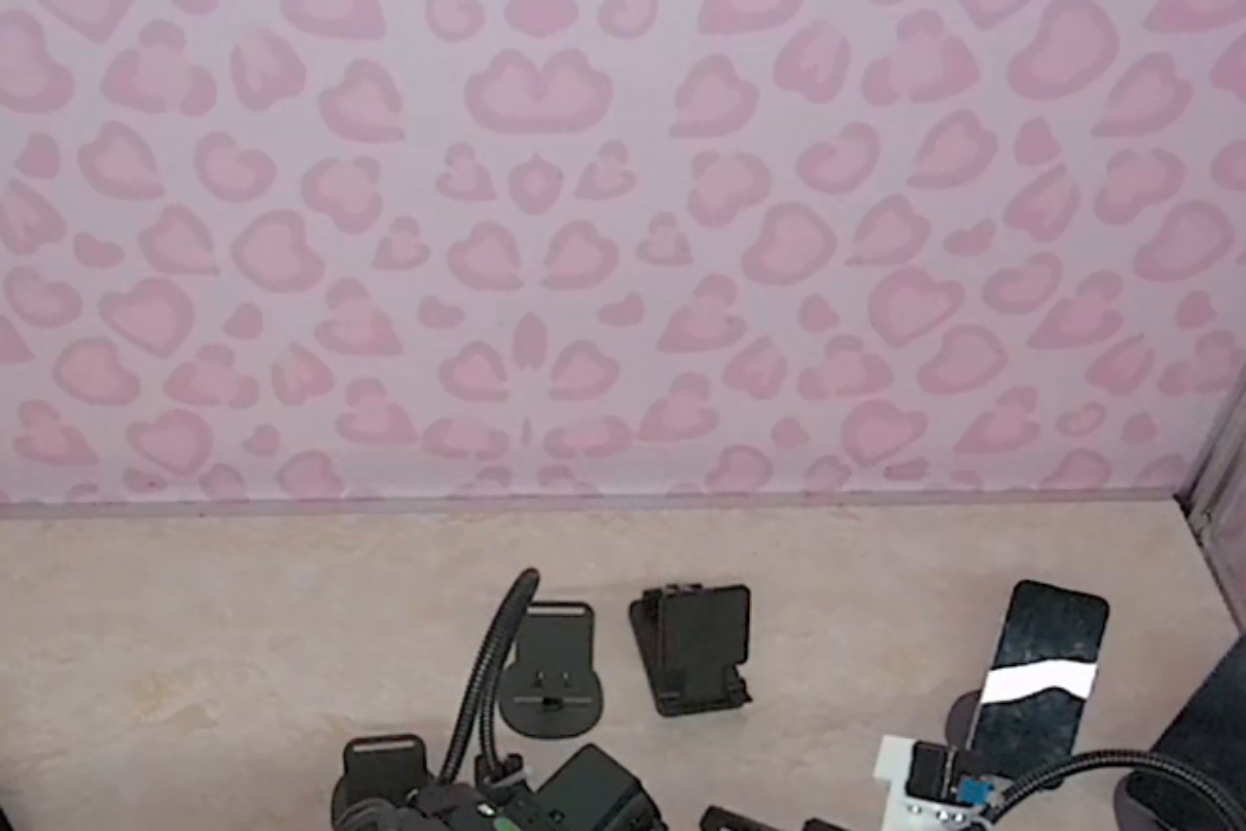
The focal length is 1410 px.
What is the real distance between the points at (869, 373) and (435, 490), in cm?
38.0
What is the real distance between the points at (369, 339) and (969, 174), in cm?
46.6
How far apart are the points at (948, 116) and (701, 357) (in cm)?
25.9
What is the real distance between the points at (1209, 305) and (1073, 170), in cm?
19.3
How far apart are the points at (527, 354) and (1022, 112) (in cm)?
40.0
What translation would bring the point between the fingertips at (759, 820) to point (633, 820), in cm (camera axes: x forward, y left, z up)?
-9.5, 8.8, 1.3
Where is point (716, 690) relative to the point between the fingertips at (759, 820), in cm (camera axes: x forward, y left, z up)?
22.9, -1.6, 6.9
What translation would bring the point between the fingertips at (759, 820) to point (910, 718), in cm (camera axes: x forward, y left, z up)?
23.9, -16.8, 4.7
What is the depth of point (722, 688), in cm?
108.2
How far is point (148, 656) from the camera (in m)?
1.129
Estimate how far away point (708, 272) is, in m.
1.093
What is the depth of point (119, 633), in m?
1.145
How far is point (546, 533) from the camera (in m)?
1.217
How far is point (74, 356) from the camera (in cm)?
113.5
